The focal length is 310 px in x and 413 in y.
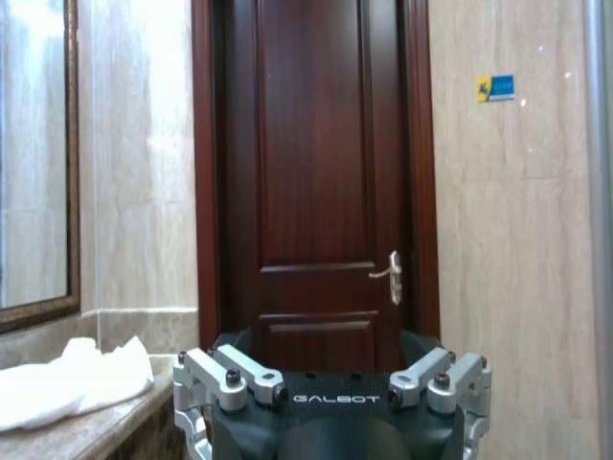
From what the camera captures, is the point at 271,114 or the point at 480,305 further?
the point at 271,114

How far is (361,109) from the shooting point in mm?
1166

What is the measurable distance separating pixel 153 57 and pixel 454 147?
1.090 m

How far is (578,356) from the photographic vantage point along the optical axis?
1022 millimetres

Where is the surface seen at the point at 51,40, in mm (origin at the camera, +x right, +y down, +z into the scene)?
(-948, -532, 1151)

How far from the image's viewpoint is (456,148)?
1049mm

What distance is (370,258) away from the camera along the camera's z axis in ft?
3.808

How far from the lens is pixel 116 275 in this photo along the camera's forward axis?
1.124 m

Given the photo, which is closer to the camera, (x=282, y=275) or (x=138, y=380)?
(x=138, y=380)

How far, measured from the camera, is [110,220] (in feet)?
3.701

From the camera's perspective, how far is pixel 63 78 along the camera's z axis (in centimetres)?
101.2

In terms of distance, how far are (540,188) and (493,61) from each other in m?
0.351

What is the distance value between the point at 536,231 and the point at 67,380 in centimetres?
140.0

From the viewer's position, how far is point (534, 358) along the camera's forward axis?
103.0 centimetres

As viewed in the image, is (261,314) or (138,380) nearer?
(138,380)

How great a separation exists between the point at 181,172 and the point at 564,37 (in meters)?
1.342

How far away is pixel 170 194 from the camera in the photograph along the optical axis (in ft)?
3.668

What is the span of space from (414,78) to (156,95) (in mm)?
911

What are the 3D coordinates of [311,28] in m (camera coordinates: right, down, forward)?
(0.007, -0.587, 1.190)

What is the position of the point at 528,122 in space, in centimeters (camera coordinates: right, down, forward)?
(72.4, -27.8, 103.2)

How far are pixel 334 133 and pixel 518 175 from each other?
630 mm
